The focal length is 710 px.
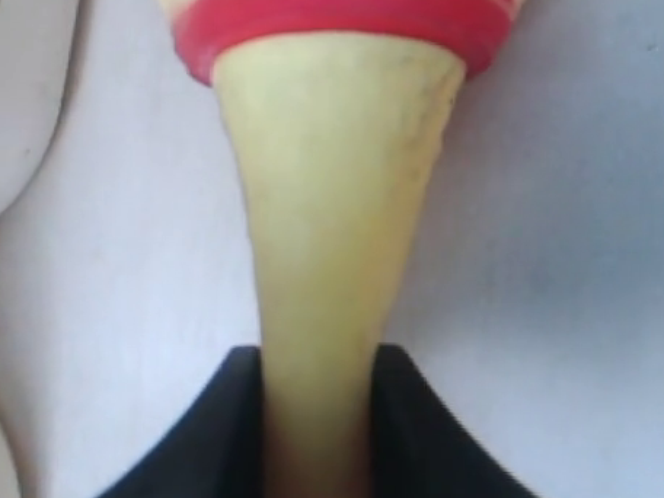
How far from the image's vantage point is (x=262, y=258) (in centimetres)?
10.2

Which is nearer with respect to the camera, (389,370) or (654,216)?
(389,370)

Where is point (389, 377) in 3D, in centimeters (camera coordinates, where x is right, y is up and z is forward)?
(0.8, -1.8, 10.4)

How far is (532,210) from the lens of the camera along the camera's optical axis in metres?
0.135

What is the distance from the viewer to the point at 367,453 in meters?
0.101

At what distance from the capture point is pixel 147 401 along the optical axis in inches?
6.57

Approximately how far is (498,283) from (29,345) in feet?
0.383

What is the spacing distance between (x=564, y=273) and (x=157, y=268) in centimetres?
8.9

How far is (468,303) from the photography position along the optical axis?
0.458 ft

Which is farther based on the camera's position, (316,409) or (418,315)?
(418,315)

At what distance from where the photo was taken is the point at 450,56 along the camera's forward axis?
0.324 feet

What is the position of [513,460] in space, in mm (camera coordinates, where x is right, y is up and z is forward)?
(33, -39, 136)

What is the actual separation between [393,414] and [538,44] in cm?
7.9

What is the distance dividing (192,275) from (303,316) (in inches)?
2.75

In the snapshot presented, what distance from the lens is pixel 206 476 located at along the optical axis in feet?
0.257

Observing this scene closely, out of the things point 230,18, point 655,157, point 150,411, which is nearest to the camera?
point 230,18

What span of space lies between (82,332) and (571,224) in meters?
0.115

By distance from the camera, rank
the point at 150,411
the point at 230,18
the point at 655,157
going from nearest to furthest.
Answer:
the point at 230,18, the point at 655,157, the point at 150,411

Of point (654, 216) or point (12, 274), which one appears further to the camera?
point (12, 274)

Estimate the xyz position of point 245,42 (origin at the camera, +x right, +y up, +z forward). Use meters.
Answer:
(-0.012, 0.028, 0.096)

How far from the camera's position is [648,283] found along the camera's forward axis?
12.8 centimetres

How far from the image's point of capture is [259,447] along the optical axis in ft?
0.323

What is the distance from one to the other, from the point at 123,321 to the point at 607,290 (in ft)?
0.350
